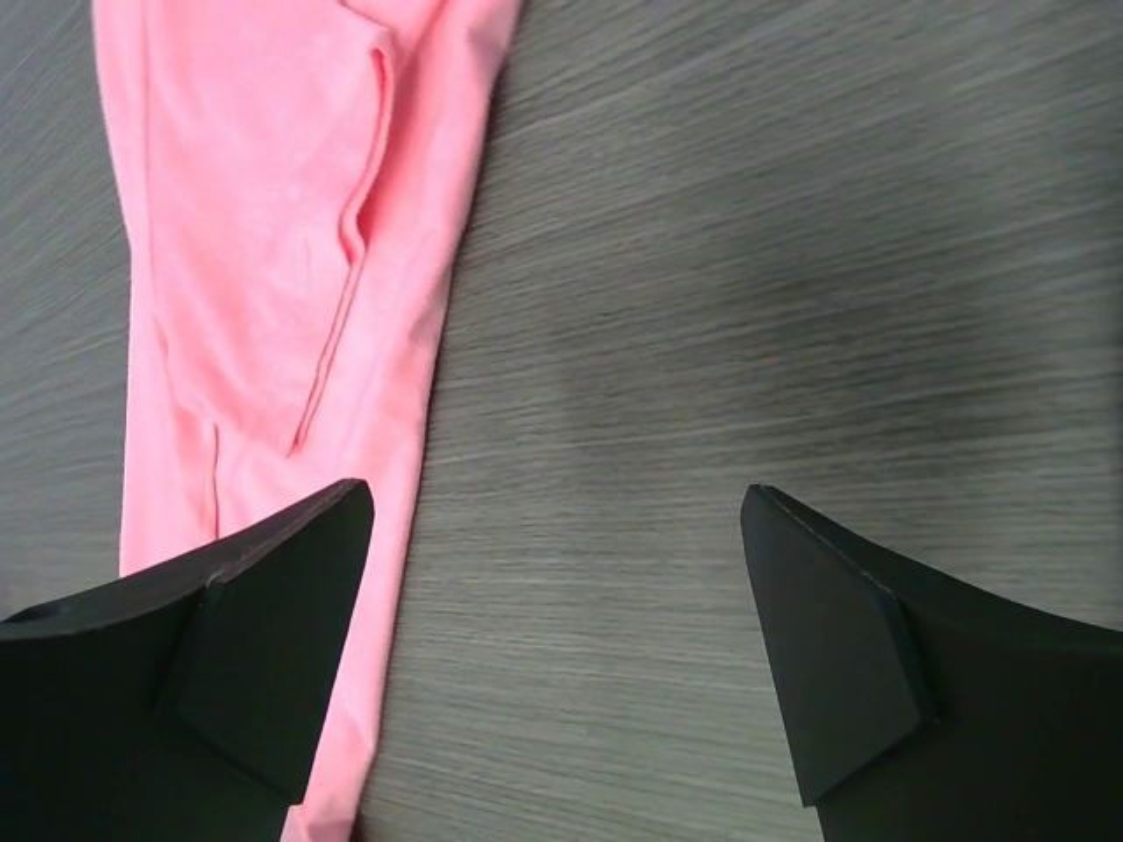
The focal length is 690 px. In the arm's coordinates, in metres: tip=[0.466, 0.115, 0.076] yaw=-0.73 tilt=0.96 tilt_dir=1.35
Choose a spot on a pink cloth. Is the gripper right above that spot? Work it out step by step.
Pink cloth: at (293, 139)
Where the gripper would land: (668, 470)
Offset right in the picture ≈ -0.156 m
Offset up in the picture ≈ 0.117 m
Picture right, in the arm's axes = (cos(yaw), sin(yaw)) = (cos(-0.73), sin(-0.73)) = (0.745, -0.667)
Picture up, in the arm's axes = (-sin(yaw), cos(yaw)) = (0.667, 0.745)
Move = offset right · picture right + offset up · picture up = -0.156 · (0.745, -0.667) + 0.117 · (0.667, 0.745) = (-0.038, 0.191) m
New position = tip + move = (0.466, 0.115) + (-0.038, 0.191) = (0.428, 0.306) m
Distance to move = √((-0.038)² + 0.191²) = 0.195 m
Lined up (within 0.02 m)? 0.195 ≥ 0.02, so no
